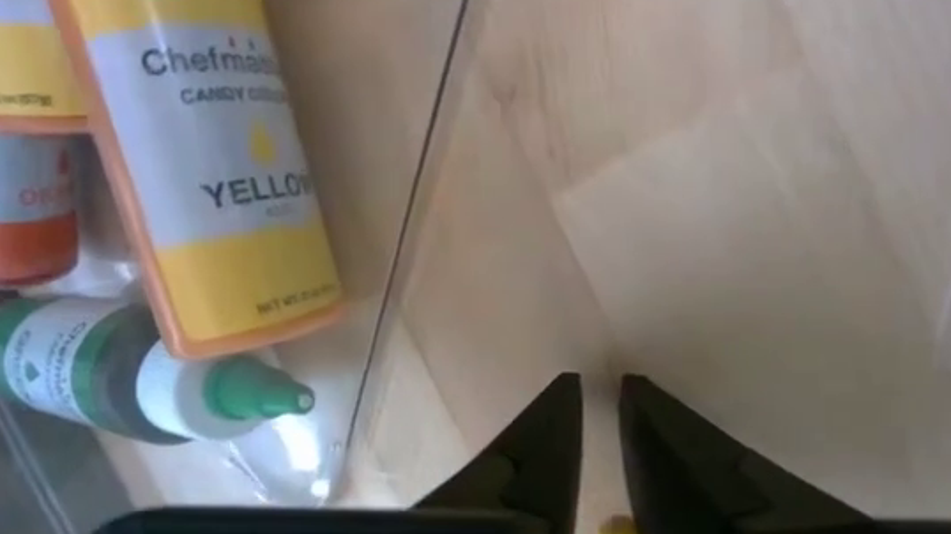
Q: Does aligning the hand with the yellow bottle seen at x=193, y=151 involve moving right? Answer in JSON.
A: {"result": false}
